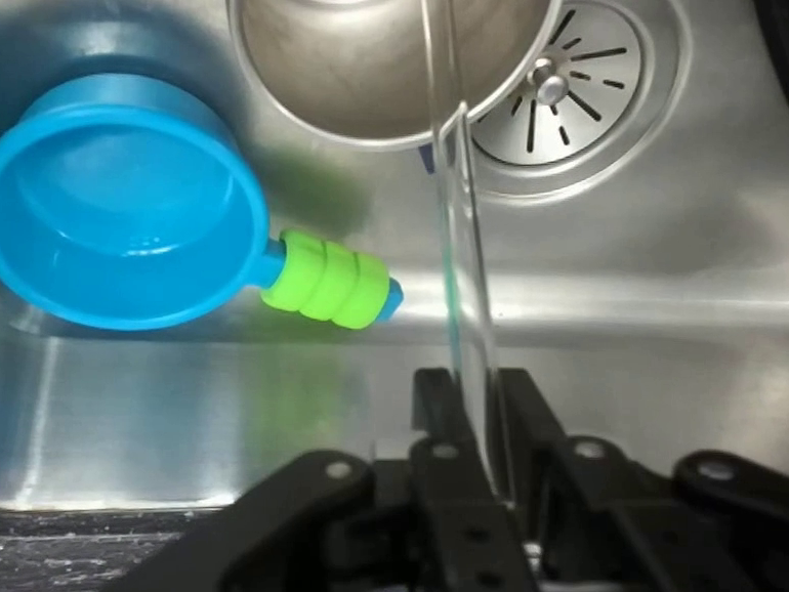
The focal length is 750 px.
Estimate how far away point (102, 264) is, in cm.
35.9
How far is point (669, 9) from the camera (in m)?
0.31
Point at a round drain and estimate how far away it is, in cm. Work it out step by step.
Position in the image: (554, 117)
Edges: (516, 164), (625, 19)
Span in pixels = √((625 − 516)² + (164 − 19)²) = 181 px
True span ≈ 7.8 cm
Depth = focal length × true span / span in pixels = 750 × 7.8 / 181 = 32.3 cm
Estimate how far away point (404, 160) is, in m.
0.36
